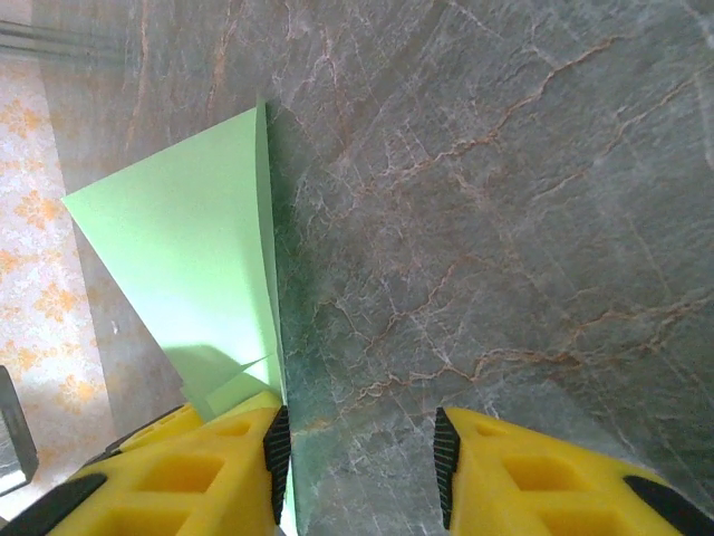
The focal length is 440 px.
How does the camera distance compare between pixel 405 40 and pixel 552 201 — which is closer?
pixel 552 201

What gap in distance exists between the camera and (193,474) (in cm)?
7.3

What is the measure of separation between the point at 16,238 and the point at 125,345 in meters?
0.321

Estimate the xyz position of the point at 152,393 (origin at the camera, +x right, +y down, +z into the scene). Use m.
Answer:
(-0.197, 0.121, 0.407)

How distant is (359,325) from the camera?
0.153m

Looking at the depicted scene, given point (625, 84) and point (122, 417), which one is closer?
point (625, 84)

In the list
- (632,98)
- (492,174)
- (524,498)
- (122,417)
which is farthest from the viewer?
(122,417)

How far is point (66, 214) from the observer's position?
67.2cm

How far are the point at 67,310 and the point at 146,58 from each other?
526mm

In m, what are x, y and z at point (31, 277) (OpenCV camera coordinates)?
(-0.483, 0.019, 0.633)

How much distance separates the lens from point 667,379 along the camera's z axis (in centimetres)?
8.3

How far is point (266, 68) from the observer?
173mm

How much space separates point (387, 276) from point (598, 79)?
0.077m

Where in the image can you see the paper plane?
[190,257]

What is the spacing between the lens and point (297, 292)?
181 millimetres

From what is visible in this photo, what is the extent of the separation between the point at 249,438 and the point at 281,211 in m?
0.118

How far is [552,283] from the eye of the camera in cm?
9.8

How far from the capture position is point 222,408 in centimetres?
20.5
